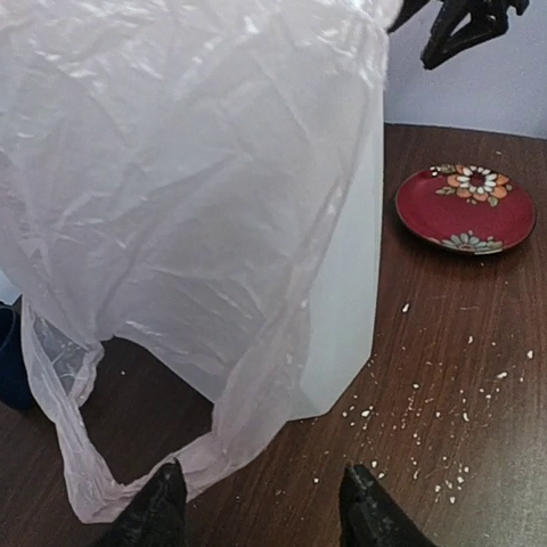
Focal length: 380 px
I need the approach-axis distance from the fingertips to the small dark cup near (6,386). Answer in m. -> Approx. 0.182 meters
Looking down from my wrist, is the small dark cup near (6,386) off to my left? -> Yes
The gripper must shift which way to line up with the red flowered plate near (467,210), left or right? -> Right
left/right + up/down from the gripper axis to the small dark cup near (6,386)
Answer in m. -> Left by 0.254 meters and down by 0.136 meters
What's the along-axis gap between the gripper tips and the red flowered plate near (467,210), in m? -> Approx. 0.309 meters
